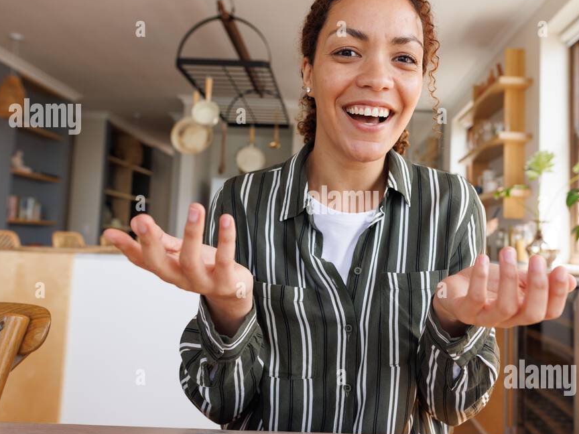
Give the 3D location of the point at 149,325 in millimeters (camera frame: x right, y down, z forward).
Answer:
(-546, 432, 2114)

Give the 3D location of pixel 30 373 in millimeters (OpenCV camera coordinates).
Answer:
(-1009, 617, 2143)

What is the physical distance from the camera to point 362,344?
91 cm

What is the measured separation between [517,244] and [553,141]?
84cm

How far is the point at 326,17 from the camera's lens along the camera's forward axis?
1.01m

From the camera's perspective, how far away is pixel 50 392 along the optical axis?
2.14m

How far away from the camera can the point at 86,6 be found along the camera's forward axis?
13.3ft

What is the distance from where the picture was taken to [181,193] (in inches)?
262

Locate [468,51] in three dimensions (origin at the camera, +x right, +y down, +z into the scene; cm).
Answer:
(148, -136, 421)

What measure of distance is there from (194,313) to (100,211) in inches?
224

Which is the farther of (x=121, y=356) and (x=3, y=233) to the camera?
(x=3, y=233)

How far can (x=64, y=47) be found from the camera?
5.02 m

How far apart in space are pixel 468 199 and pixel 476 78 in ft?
13.1

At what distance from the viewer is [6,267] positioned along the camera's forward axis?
7.27 feet

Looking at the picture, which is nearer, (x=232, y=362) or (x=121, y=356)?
(x=232, y=362)

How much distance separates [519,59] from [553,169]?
35.3 inches

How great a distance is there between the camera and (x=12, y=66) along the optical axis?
5.46m

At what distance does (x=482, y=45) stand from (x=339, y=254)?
371 cm

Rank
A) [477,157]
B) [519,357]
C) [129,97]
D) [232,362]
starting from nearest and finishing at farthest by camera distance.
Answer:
[232,362]
[519,357]
[477,157]
[129,97]

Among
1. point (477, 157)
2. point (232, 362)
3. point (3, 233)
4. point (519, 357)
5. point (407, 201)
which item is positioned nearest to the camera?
point (232, 362)

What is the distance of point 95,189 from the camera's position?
7.28 metres

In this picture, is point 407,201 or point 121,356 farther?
point 121,356

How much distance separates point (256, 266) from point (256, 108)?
18.3 ft
